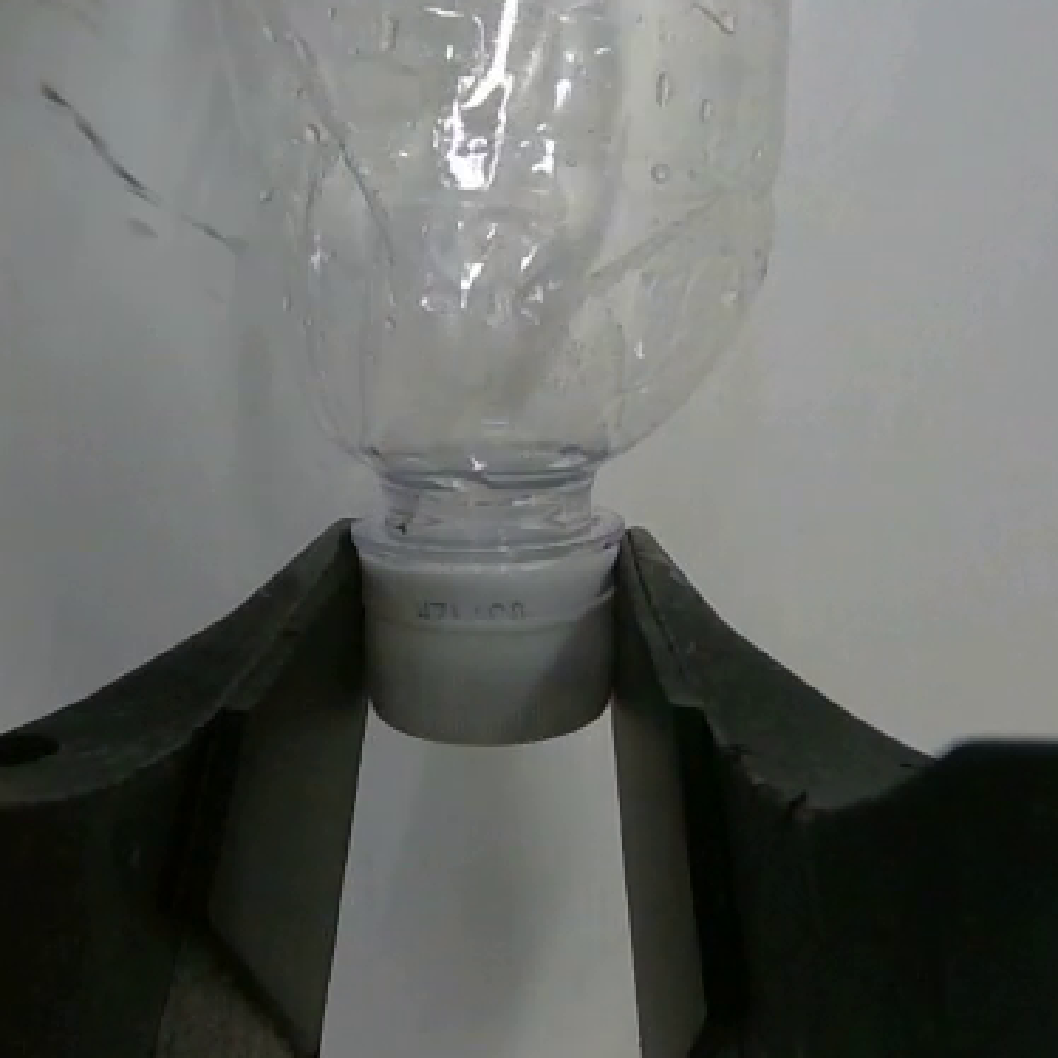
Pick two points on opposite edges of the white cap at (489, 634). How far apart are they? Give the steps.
Physical size ≈ 2.2 cm
Edges: (488, 550), (492, 742)
Apparent size = √((492 − 488)² + (742 − 550)²) = 192 px
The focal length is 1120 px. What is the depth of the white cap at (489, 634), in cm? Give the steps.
Distance = focal length × physical size / apparent size = 1120 × 2.2 / 192 = 12.8 cm
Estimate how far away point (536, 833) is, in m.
0.20
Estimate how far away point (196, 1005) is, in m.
0.07
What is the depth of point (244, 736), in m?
0.08
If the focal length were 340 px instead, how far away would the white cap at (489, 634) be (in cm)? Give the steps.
Distance = focal length × physical size / apparent size = 340 × 2.2 / 192 = 3.9 cm
